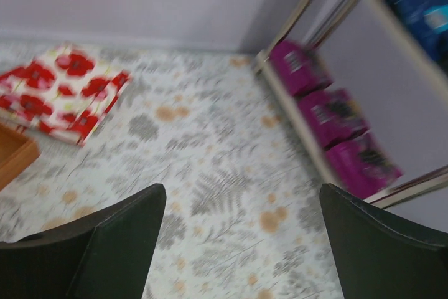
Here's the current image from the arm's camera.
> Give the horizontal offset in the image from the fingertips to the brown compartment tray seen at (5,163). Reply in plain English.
It comes to 32.2 centimetres to the left.
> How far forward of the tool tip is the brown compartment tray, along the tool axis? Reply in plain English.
Around 13.4 centimetres forward.
